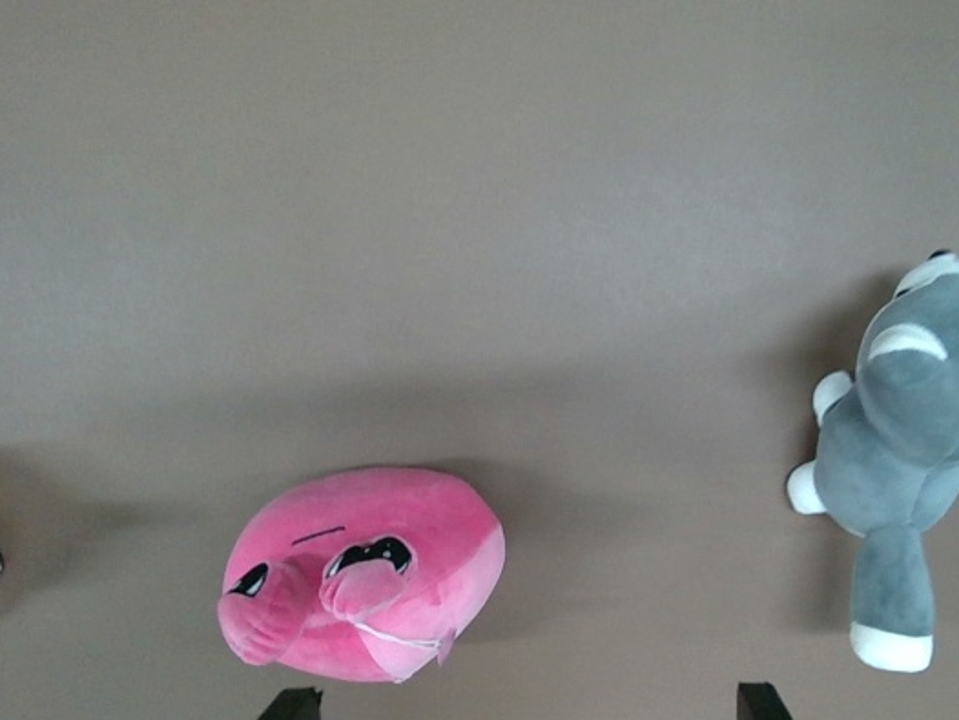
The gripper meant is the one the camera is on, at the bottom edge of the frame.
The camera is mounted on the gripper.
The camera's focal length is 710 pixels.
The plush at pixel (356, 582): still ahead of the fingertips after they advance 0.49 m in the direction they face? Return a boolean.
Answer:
false
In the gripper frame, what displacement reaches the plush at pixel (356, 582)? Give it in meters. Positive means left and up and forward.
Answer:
+0.103, -0.038, +0.203
